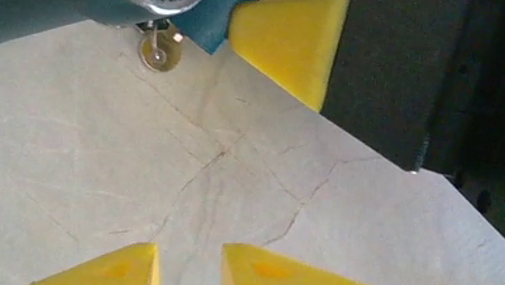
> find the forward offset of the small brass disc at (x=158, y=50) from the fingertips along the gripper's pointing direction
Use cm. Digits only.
9.4
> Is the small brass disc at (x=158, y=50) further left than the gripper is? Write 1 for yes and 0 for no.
1
